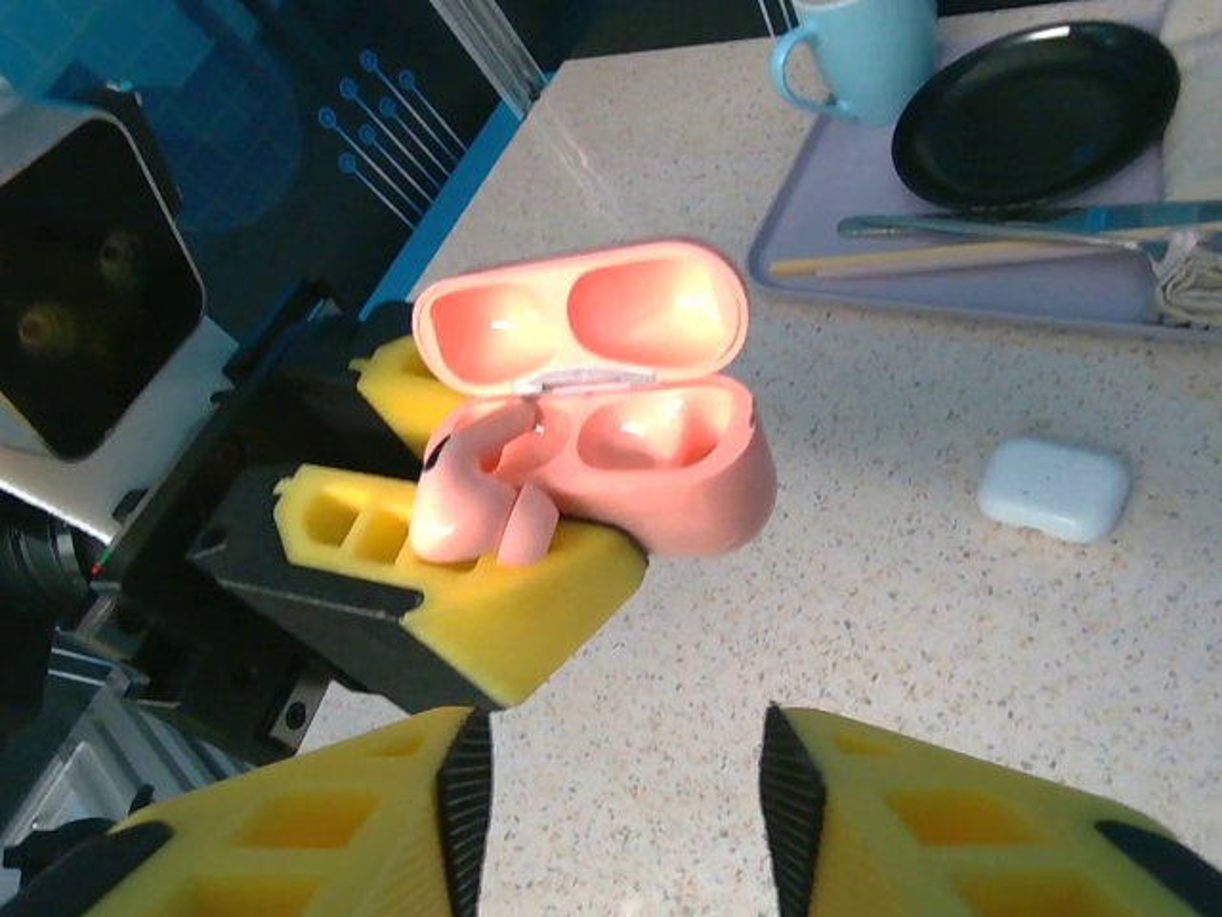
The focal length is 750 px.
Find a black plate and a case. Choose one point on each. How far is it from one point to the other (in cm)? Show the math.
Black plate: at (1041, 113), depth ≈ 44.8 cm
Case: at (646, 444), depth ≈ 12.4 cm
Gap across the image ≈ 32.9 cm
Depth gap = 44.8 - 12.4 = 32.4 cm
Straight-line distance = sqrt(gap across the image^2 + depth gap^2) = sqrt(32.9^2 + 32.4^2) = 46.2 cm
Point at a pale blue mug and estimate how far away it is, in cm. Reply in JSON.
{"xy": [871, 46], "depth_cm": 46.2}
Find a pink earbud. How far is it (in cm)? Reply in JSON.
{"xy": [468, 514], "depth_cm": 11.3}
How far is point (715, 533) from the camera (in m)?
0.121
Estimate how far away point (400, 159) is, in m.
0.778
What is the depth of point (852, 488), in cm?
41.2
